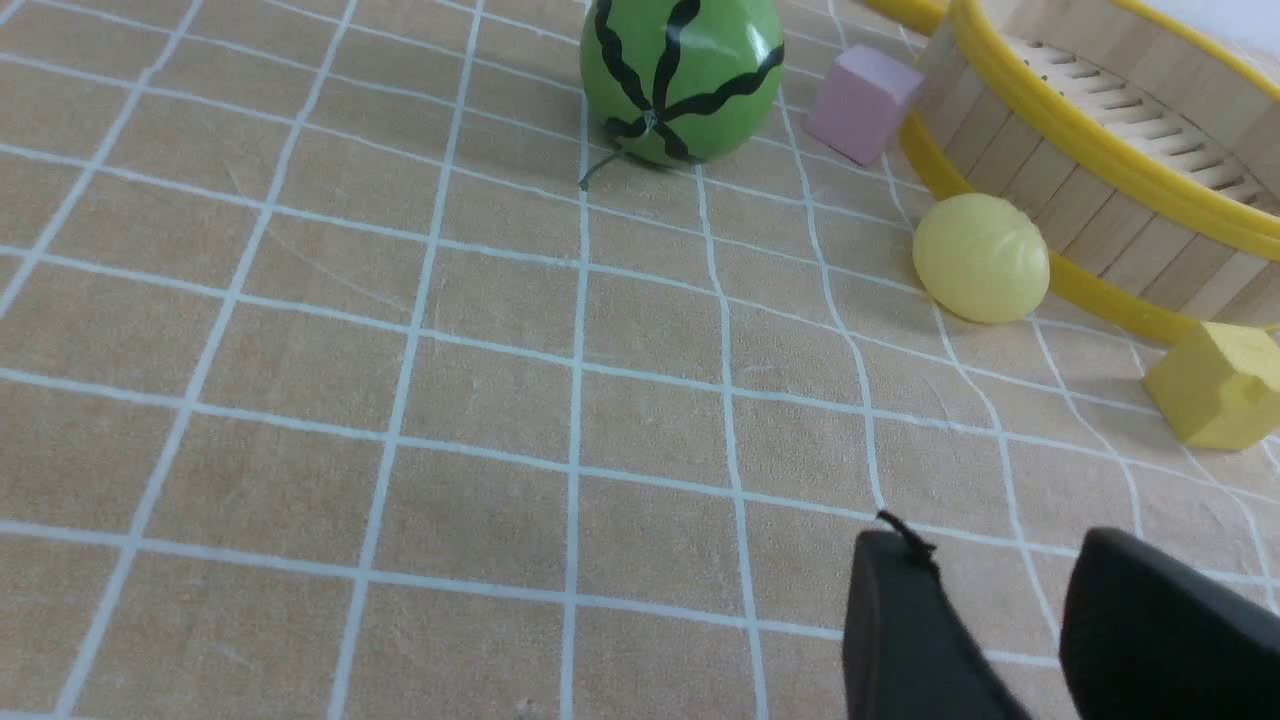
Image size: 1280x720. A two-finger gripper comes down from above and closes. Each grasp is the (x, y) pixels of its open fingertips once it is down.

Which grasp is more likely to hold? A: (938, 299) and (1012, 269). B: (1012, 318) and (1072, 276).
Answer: A

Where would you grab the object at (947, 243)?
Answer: [[895, 214], [1042, 335]]

